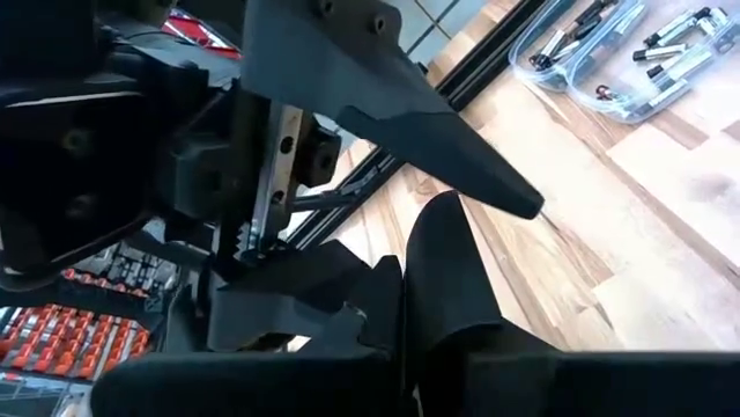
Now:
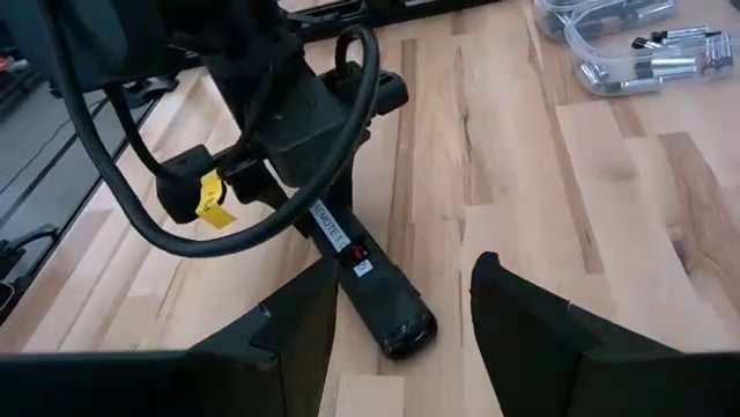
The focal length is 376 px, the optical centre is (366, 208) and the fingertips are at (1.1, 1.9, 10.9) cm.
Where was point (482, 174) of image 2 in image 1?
[586, 250]
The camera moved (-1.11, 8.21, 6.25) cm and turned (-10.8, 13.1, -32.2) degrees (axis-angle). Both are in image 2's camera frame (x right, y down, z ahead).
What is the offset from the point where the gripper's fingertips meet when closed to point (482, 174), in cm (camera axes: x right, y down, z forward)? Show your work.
Same point in image 1: (586, 250)
Lens distortion: small
Corrected for the turn = (586, 250) rotated by (10.8, -13.1, 32.2) degrees = (452, 258)
Shift in y = 258 - 174 = 84 px
Pixels from centre = 258 - 208 = 50 px
Depth = (focal length * move down - pixels from centre * move ahead) / shift = (376 * 8.21 - 50 * 6.25) / 84 = (3086.96 - 312.5) / 84 = 2774.46 / 84 = 33.0 cm
Right of the camera = (x - centre x) * depth / focal length = (482 - 366) * 33.0 / 376 = 10.2 cm
Down from the camera = (y - centre y) * depth / focal length = (174 - 208) * 33.0 / 376 = -3.0 cm
Offset = (right, down, depth) - fingertips = (10.2, -3.0, 33.0) - (1.1, 1.9, 10.9) = (9.1, -4.9, 22.1) cm
If I closed now, would that point be between the fingertips? no
